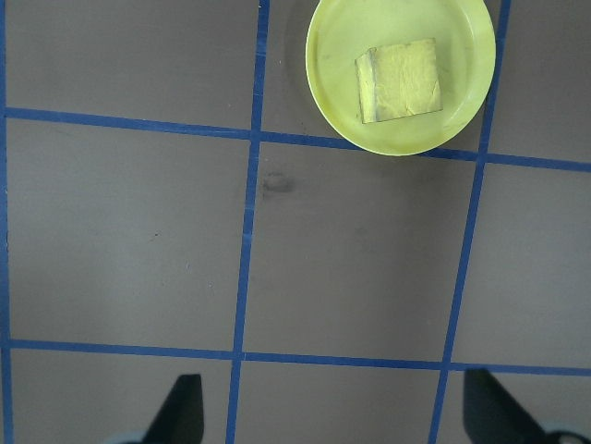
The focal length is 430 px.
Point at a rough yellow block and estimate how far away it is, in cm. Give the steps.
Position in the image: (397, 74)
Opposite edges: (359, 85), (436, 76)
Size in pixels = sqrt((436 - 359)^2 + (85 - 76)^2) = 78 px
True size: about 6.9 cm
Depth = focal length * true size / size in pixels = 430 * 6.9 / 78 = 38.0 cm
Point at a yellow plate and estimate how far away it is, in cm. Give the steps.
Position in the image: (345, 27)
Opposite edges: (307, 77), (491, 77)
Size in pixels = 491 - 307 = 184 px
True size: about 17.9 cm
Depth = focal length * true size / size in pixels = 430 * 17.9 / 184 = 41.8 cm
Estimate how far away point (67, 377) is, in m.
0.458
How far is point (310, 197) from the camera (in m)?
0.440
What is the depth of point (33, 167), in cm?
41.4
